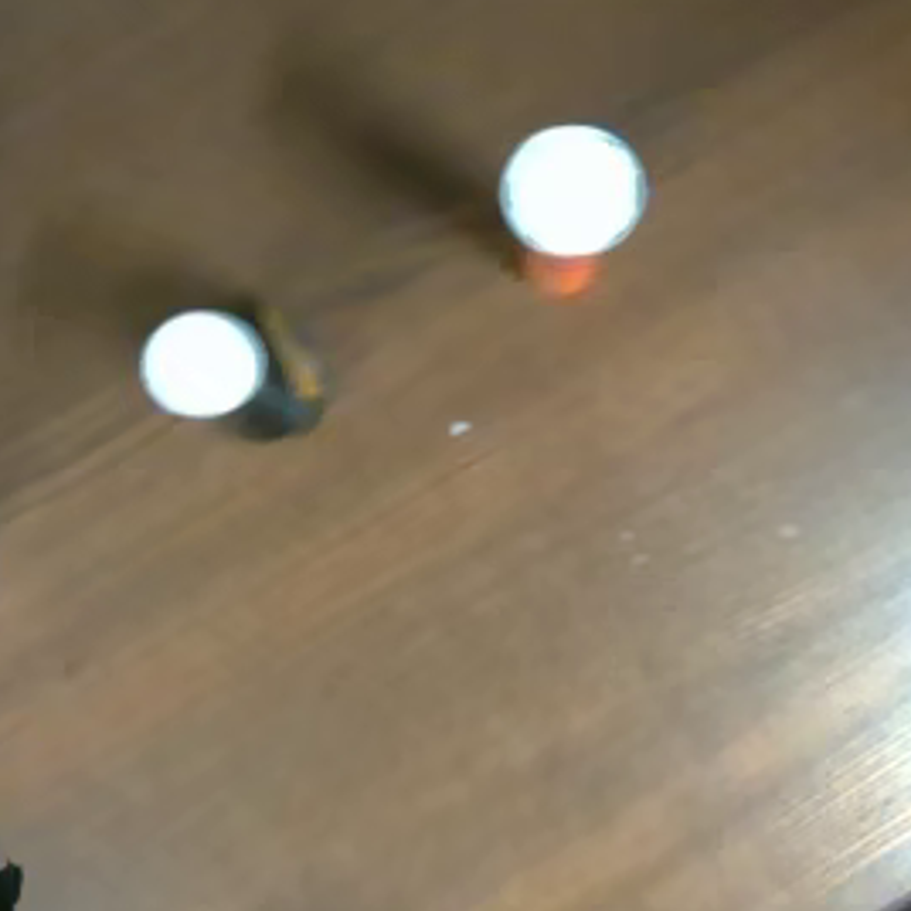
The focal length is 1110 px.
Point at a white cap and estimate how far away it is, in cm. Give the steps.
Position in the image: (572, 178)
Endpoints: (501, 192), (647, 192)
Size in the image = 647 - 501 = 146 px
Actual size: about 3.9 cm
Distance from the camera = focal length * actual size / size in the image = 1110 * 3.9 / 146 = 29.7 cm
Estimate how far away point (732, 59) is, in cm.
42.6
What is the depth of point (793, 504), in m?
0.43
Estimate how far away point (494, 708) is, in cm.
43.2
